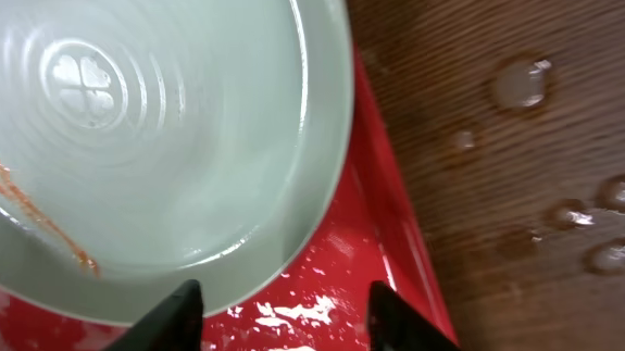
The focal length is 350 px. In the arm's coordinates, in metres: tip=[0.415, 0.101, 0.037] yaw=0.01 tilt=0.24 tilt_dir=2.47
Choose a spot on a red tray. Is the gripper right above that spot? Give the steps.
Red tray: at (299, 324)
Spot straight below the gripper: (298, 250)
Offset right in the image: about -0.001 m
Offset up in the image: about -0.045 m
Image right, in the arm's axes = (cos(yaw), sin(yaw)) = (cos(0.01), sin(0.01)) = (1.000, 0.010)
Image up, in the arm's axes = (-sin(yaw), cos(yaw)) = (-0.010, 1.000)
Move = offset right * image right + offset up * image up = -0.001 * (1.000, 0.010) + (-0.045) * (-0.010, 1.000) = (-0.001, -0.045) m
New position = tip + move = (0.415, 0.101) + (-0.001, -0.045) = (0.414, 0.056) m
Length of the move = sqrt((-0.001)^2 + (-0.045)^2) = 0.045 m
Lined up (within 0.02 m)? 0.045 >= 0.02, so no
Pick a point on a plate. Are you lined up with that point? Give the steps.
Plate: at (147, 91)
Spot straight below the gripper: (298, 250)
Offset right in the image: about -0.058 m
Offset up in the image: about 0.051 m
Image right, in the arm's axes = (cos(yaw), sin(yaw)) = (cos(0.01), sin(0.01)) = (1.000, 0.010)
Image up, in the arm's axes = (-sin(yaw), cos(yaw)) = (-0.010, 1.000)
Move = offset right * image right + offset up * image up = -0.058 * (1.000, 0.010) + 0.051 * (-0.010, 1.000) = (-0.059, 0.050) m
New position = tip + move = (0.415, 0.101) + (-0.059, 0.050) = (0.356, 0.151) m
Length of the move = sqrt((-0.059)^2 + 0.050^2) = 0.077 m
Lined up (within 0.02 m)? 0.077 >= 0.02, so no
